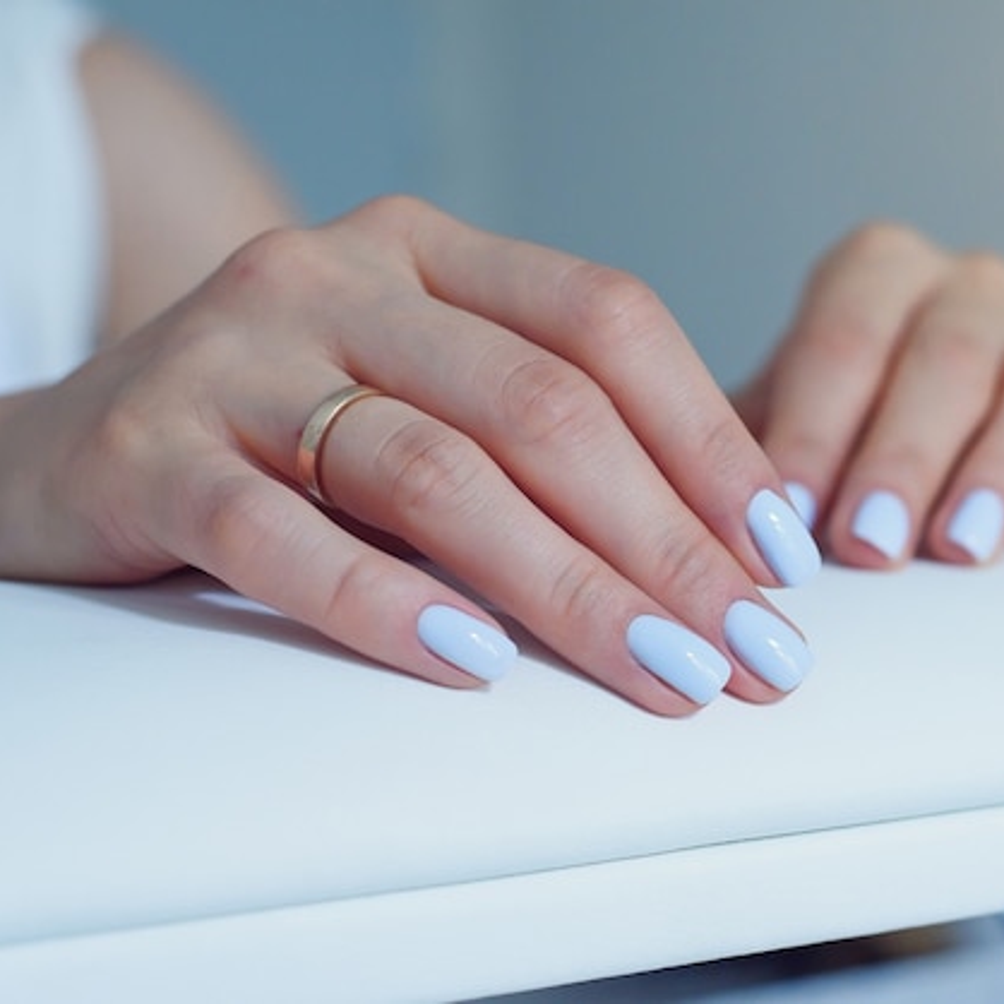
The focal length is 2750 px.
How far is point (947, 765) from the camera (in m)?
0.398
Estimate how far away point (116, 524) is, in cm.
47.3
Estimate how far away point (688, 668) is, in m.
0.418
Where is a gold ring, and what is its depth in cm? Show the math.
Pixel: (320, 435)
Edges: (301, 483), (351, 385)
Size in the image = sqrt((351 - 301)**2 + (483 - 385)**2) = 110 px
Real size ~ 1.9 cm
Depth = focal length * real size / size in the image = 2750 * 1.9 / 110 = 47.5 cm
